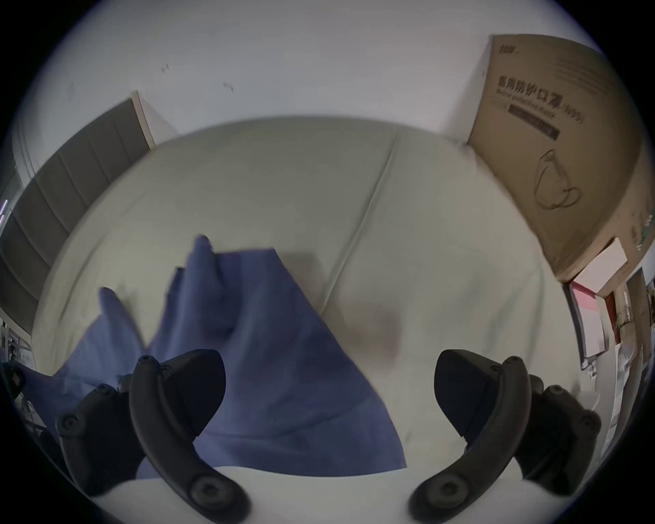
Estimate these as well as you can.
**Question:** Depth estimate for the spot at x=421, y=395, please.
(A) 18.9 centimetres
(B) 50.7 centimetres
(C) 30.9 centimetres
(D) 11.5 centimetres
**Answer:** D

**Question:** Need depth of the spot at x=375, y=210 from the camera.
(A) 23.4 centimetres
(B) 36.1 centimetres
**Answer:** A

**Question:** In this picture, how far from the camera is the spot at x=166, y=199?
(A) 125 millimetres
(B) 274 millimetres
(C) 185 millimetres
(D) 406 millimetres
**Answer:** B

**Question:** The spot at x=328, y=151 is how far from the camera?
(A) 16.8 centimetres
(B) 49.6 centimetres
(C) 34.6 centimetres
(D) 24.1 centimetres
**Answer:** C

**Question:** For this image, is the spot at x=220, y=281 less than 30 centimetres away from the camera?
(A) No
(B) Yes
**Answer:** B

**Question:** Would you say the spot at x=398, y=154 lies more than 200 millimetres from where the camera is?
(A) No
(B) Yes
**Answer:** B

